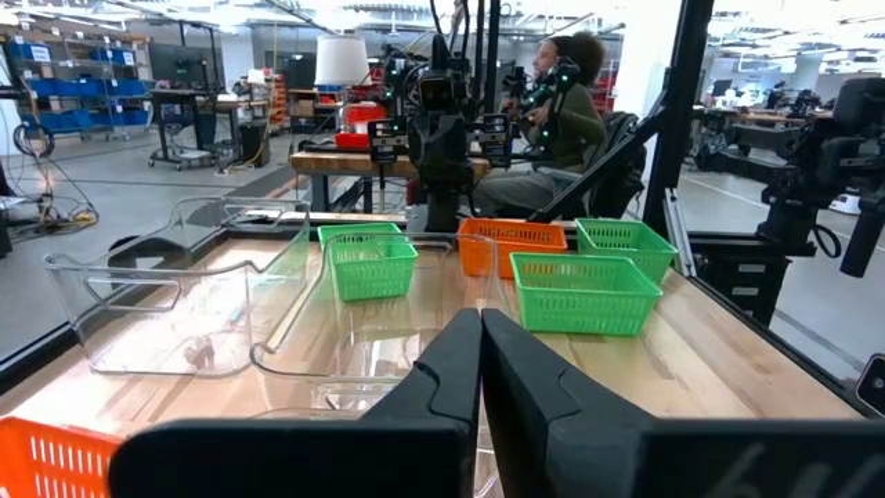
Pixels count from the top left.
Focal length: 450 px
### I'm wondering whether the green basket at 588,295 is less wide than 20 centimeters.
Yep.

